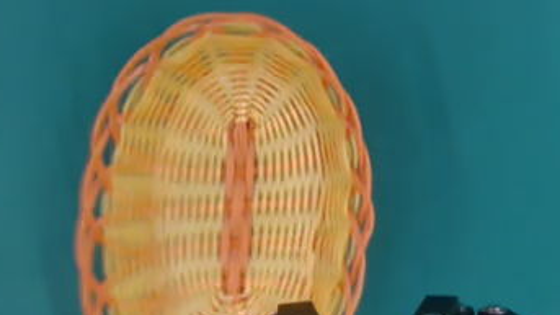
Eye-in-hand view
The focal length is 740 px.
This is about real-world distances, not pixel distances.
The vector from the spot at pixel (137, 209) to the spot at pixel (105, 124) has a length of 2 inches.
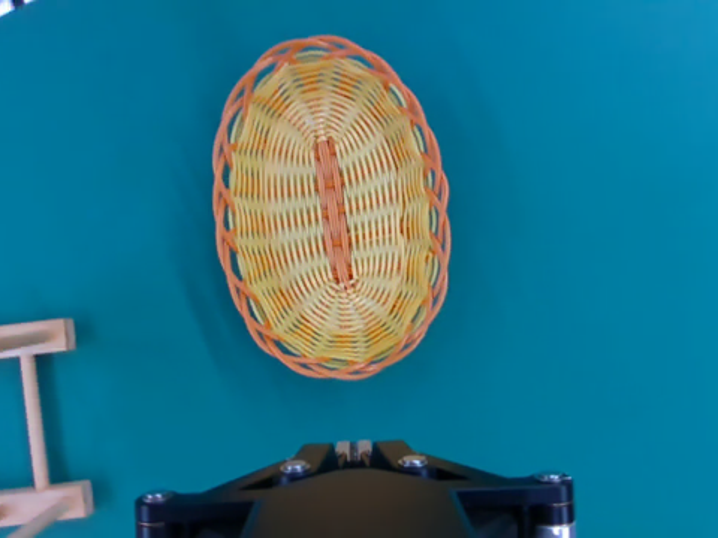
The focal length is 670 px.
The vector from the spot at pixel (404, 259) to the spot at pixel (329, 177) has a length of 3 inches.
